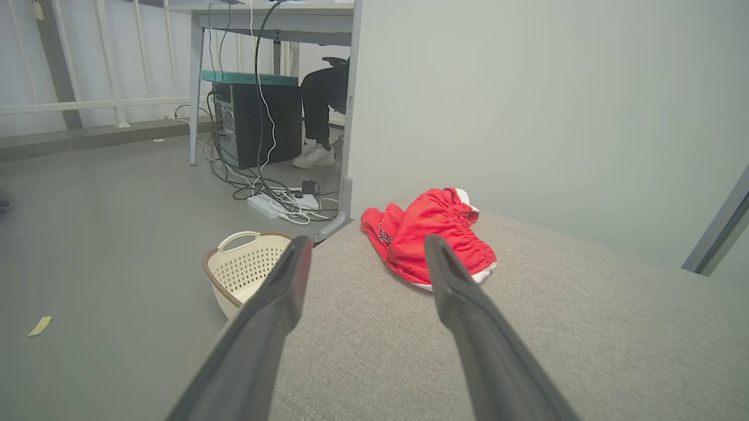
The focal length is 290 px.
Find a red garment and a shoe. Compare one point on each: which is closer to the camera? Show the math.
Red garment: at (440, 214), depth: about 37.9 cm
Shoe: at (320, 156), depth: about 200.0 cm
Compare the depths: 37.9 < 200.0
Closer to the camera: red garment
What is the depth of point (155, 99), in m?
2.20
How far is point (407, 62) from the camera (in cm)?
79.5
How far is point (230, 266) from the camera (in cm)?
74.7
